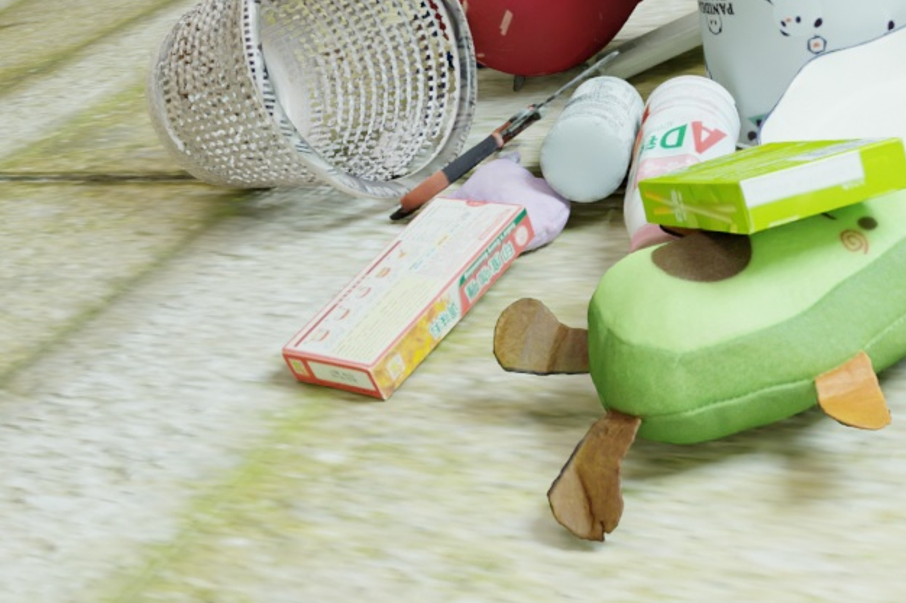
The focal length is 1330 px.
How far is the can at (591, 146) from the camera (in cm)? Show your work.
Edges: (612, 76), (570, 201)
Physical size parallel to the image plane ~ 9.2 cm
Apparent size = sqrt((612 - 570)**2 + (201 - 76)**2) = 132 px
Depth = focal length * physical size / apparent size = 1330 * 9.2 / 132 = 92.7 cm
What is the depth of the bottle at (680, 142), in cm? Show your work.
Edges: (694, 76), (647, 246)
Physical size parallel to the image plane ~ 11.2 cm
Apparent size = sqrt((694 - 647)**2 + (246 - 76)**2) = 176 px
Depth = focal length * physical size / apparent size = 1330 * 11.2 / 176 = 84.6 cm
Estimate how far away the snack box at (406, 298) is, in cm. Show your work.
Edges: (322, 385), (504, 204)
Physical size parallel to the image plane ~ 15.7 cm
Apparent size = sqrt((504 - 322)**2 + (385 - 204)**2) = 257 px
Depth = focal length * physical size / apparent size = 1330 * 15.7 / 257 = 81.2 cm
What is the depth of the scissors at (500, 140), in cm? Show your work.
Edges: (389, 218), (621, 50)
Physical size parallel to the image plane ~ 20.5 cm
Apparent size = sqrt((621 - 389)**2 + (218 - 50)**2) = 286 px
Depth = focal length * physical size / apparent size = 1330 * 20.5 / 286 = 95.3 cm
